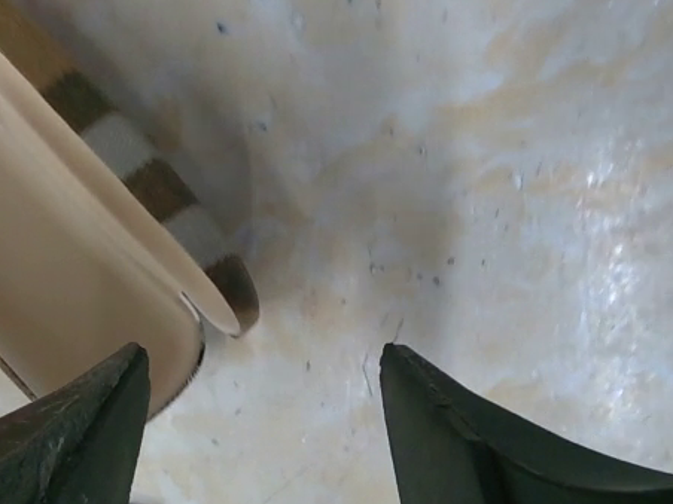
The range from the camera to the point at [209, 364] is 8.4 inches.
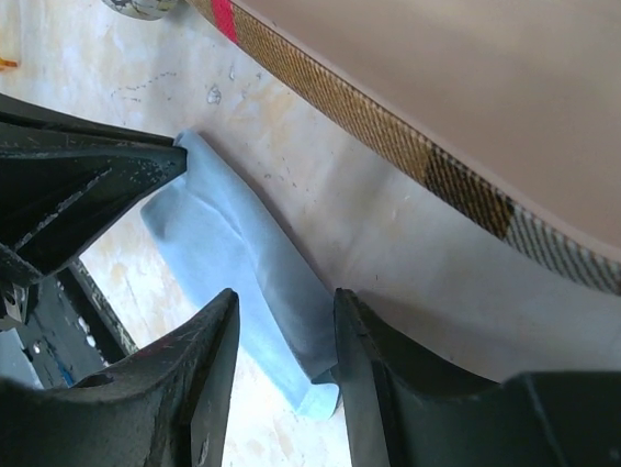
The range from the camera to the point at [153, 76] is 8.6 inches.
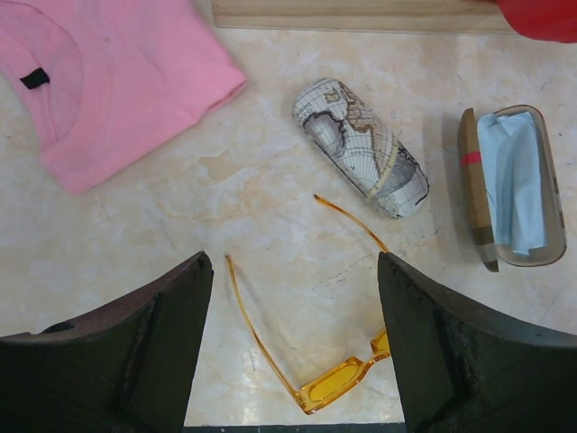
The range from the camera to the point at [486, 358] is 2.5 inches.
